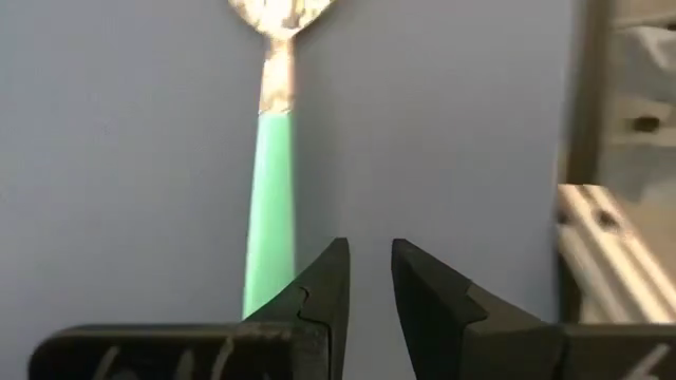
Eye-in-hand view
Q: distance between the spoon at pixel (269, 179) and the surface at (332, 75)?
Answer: That's roughly 45 mm.
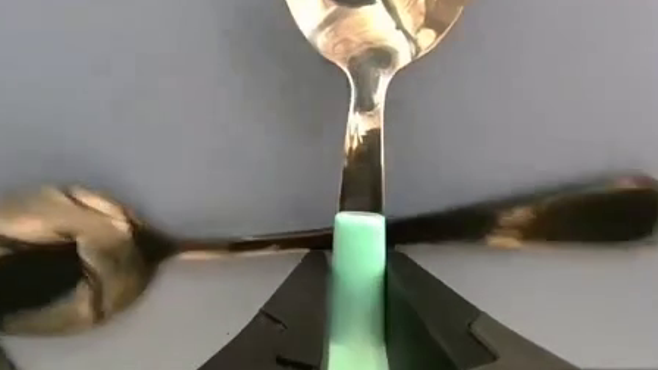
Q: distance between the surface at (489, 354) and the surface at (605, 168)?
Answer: That's roughly 61 mm.
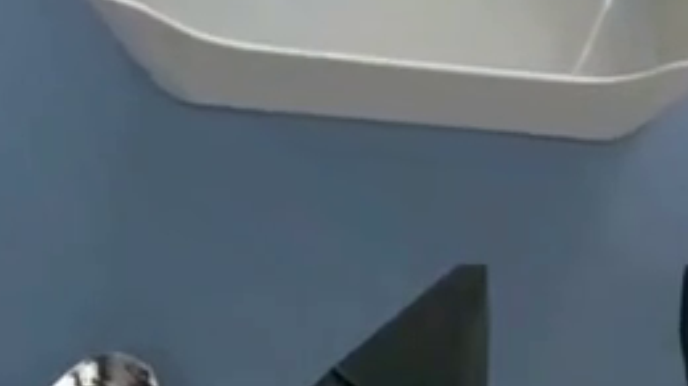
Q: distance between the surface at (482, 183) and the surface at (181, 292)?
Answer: That's roughly 101 mm.
